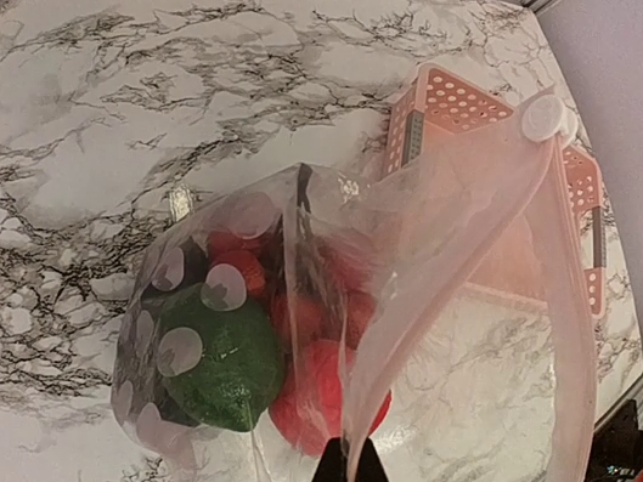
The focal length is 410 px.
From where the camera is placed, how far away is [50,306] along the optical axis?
0.935ft

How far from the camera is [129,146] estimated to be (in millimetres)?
332

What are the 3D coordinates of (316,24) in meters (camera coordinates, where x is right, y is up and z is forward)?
(-0.008, 0.247, 0.426)

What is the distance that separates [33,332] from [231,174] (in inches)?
8.76

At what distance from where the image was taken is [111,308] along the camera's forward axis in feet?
0.994

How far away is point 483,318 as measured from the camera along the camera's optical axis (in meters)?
0.427

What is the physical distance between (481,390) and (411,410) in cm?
9.5

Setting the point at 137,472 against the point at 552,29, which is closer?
the point at 137,472

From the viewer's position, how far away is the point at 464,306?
418mm

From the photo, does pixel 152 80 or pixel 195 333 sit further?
pixel 152 80

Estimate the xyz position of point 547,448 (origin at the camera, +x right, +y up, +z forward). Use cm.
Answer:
(29.4, -27.5, 43.5)

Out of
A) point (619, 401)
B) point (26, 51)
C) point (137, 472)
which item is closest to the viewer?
point (137, 472)

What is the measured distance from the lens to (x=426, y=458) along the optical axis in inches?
14.72

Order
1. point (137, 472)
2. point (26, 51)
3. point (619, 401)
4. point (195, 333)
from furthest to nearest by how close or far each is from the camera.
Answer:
point (619, 401), point (26, 51), point (137, 472), point (195, 333)

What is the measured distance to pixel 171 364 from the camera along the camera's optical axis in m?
0.198

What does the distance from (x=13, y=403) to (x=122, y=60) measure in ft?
1.063

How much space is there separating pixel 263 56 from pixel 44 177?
24.5 centimetres

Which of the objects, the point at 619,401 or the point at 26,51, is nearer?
the point at 26,51

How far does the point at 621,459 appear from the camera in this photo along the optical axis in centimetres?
42.7

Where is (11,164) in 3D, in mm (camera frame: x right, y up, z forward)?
(-276, 67, 289)

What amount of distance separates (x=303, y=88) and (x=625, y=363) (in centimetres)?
64.8

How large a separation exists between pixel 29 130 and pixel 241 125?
203mm

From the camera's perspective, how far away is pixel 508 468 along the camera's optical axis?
408 mm
